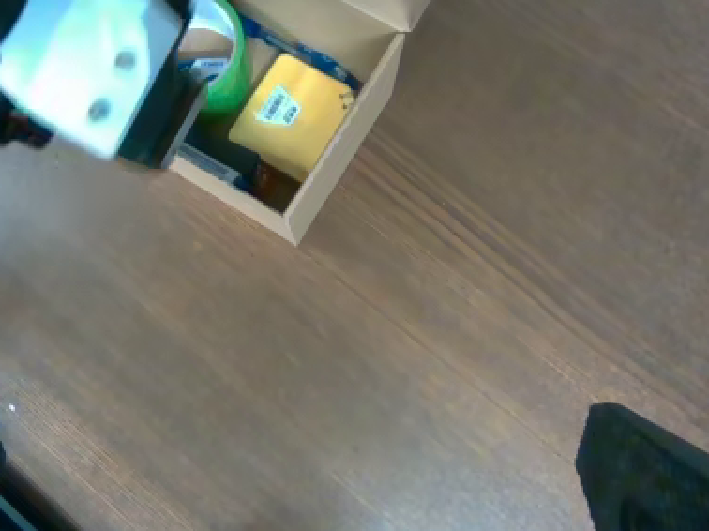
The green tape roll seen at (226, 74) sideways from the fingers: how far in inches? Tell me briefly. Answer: 1.9in left, approximately.
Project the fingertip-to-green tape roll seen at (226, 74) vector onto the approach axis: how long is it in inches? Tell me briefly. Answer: Around 13.6in to go.
